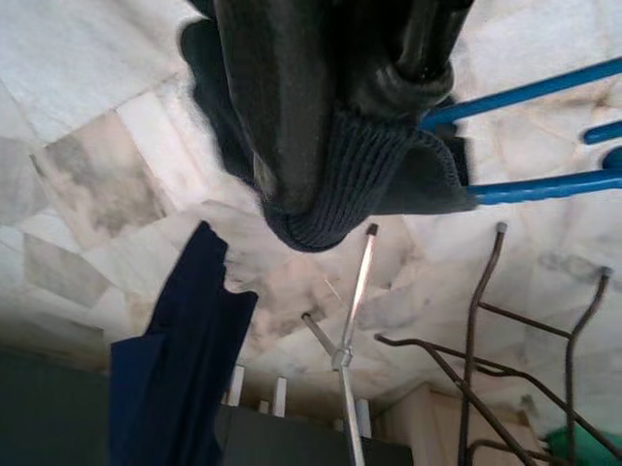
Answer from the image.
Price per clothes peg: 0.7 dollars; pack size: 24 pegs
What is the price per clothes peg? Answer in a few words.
0.7 dollars
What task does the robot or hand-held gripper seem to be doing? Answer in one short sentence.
It seems to be handling a piece of clothing near a drying rack.
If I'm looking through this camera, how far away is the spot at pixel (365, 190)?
Depth: 75 mm.
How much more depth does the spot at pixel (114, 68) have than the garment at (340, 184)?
786 mm.
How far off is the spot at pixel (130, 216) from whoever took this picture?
Maybe 974 mm.
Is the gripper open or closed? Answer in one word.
Closed
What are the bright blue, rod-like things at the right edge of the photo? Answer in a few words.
Part of a blue hanger
